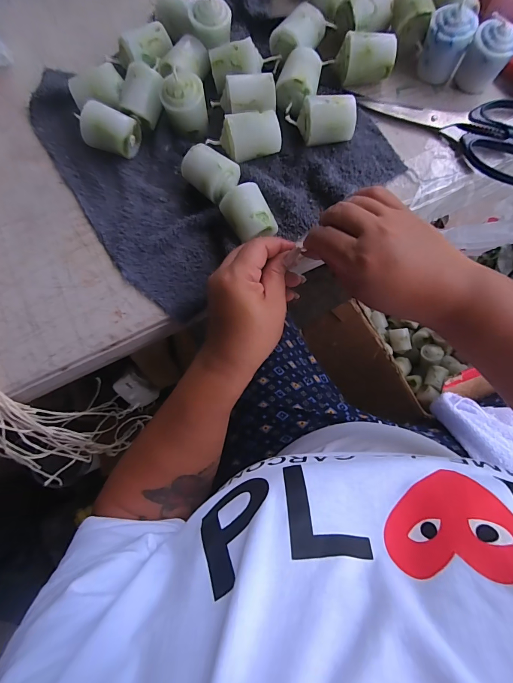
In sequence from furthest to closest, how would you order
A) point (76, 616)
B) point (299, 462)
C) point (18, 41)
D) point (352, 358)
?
point (352, 358) → point (18, 41) → point (299, 462) → point (76, 616)

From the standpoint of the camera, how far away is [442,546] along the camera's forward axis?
7.05 inches

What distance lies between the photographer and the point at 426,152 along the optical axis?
12.21 inches

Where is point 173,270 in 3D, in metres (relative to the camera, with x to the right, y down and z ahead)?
(-0.076, -0.065, 0.305)

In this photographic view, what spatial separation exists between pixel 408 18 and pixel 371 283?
0.262 meters

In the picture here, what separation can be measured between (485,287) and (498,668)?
0.196 meters

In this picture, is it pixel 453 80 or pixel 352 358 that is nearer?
pixel 453 80

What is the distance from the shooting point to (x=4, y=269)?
0.318 metres

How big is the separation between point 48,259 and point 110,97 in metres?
0.159

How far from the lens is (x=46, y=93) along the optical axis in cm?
32.9

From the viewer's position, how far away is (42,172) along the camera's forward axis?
0.331m

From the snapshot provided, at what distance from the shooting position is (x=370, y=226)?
0.224 metres

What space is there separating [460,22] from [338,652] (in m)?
0.444

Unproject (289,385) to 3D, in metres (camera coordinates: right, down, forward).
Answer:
(0.046, 0.061, 0.457)

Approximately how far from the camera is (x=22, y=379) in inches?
11.94

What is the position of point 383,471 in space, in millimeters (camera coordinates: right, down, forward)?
(87, 89, 227)

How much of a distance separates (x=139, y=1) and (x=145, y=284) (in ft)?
1.046

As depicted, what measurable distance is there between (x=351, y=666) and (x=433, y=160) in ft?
1.219

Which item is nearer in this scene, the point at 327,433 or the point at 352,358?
the point at 327,433

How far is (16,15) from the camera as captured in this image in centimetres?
36.0

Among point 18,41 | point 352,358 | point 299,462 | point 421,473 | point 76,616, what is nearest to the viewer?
point 76,616

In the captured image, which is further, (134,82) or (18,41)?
(18,41)

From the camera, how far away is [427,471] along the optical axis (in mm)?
224
